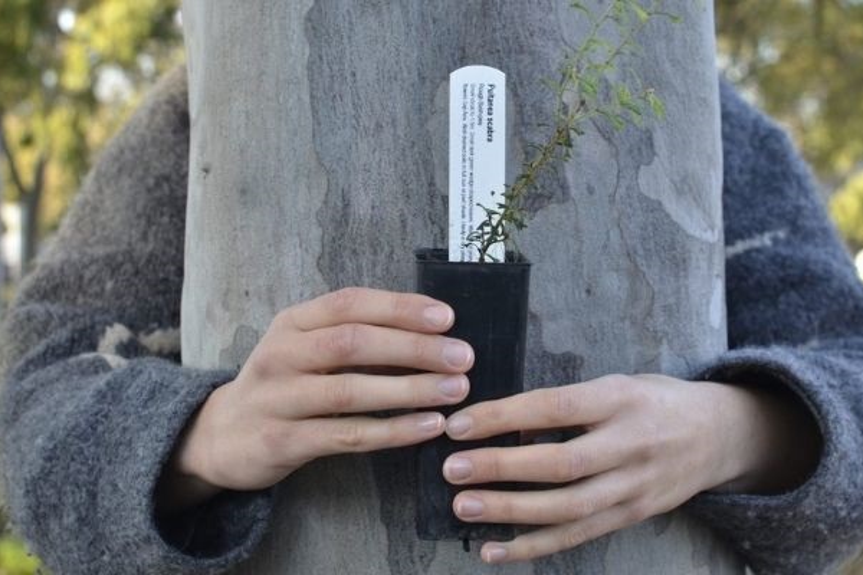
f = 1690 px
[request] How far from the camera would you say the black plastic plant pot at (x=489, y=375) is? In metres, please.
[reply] It's 0.726 m away.
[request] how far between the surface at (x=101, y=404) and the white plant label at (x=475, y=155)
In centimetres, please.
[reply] 24.6 cm or so.
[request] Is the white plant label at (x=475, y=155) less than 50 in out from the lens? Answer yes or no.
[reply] yes
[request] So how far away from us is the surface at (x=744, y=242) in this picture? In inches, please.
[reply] I'd estimate 40.7 in.
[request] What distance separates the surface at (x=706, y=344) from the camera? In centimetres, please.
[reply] I'd say 85.2 cm.
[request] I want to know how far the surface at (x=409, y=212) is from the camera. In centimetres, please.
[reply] The camera is 79.8 cm from the surface at (x=409, y=212).
